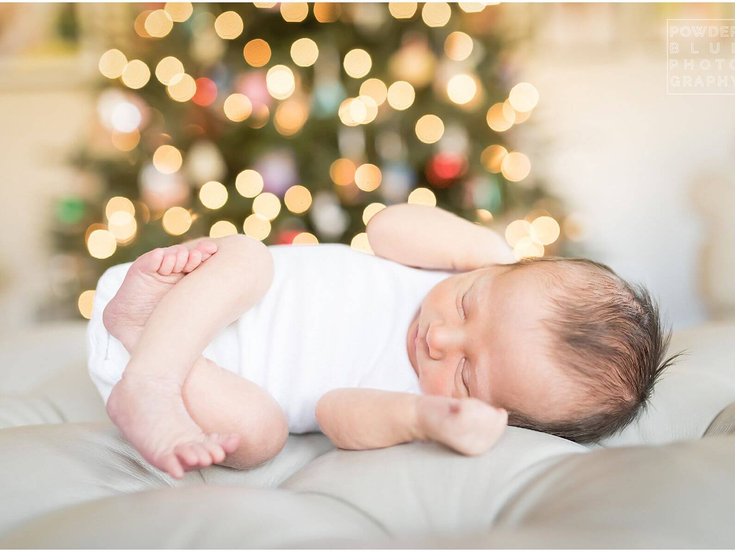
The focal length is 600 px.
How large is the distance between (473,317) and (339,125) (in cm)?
158

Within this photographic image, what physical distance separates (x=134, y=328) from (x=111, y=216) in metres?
1.76

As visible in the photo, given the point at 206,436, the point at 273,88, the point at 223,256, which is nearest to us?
the point at 206,436

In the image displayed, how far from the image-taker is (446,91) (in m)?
2.45

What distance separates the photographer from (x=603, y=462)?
0.65 m

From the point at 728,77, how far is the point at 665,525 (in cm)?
375

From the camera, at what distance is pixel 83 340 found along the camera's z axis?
1471mm

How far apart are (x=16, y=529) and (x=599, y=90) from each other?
3776 millimetres

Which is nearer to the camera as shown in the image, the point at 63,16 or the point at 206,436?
the point at 206,436

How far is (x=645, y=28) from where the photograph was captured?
139 inches

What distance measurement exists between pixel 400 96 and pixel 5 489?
2.04m

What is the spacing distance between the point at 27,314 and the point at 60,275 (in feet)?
1.39

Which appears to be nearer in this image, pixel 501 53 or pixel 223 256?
pixel 223 256

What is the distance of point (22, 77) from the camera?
3.63 meters

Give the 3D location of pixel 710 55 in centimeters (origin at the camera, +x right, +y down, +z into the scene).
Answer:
(187, -120, 328)

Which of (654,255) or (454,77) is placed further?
(654,255)

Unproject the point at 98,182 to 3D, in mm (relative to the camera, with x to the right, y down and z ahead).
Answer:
(-1162, -405, 2606)

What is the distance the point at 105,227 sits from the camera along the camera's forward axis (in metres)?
2.51

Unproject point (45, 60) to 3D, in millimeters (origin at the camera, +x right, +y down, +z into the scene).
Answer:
(-1929, -1290, 3616)

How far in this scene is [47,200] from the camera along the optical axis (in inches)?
146

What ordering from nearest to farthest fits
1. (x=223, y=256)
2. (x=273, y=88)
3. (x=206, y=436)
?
(x=206, y=436), (x=223, y=256), (x=273, y=88)

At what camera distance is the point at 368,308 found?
3.53 ft

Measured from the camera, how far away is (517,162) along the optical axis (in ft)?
8.31
